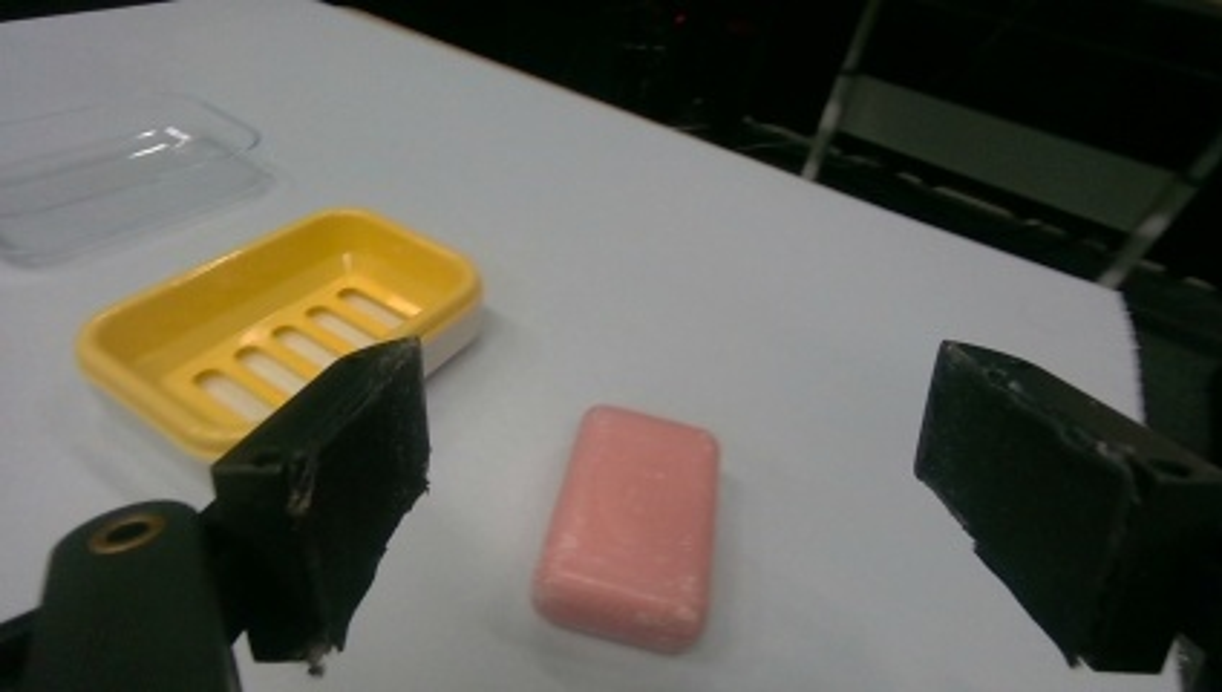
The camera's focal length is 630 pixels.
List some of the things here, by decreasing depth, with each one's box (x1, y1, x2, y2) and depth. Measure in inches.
1. clear plastic tray: [0, 95, 271, 265], 13.4 in
2. yellow soap dish: [78, 210, 481, 461], 9.6 in
3. pink soap bar: [533, 407, 718, 652], 7.3 in

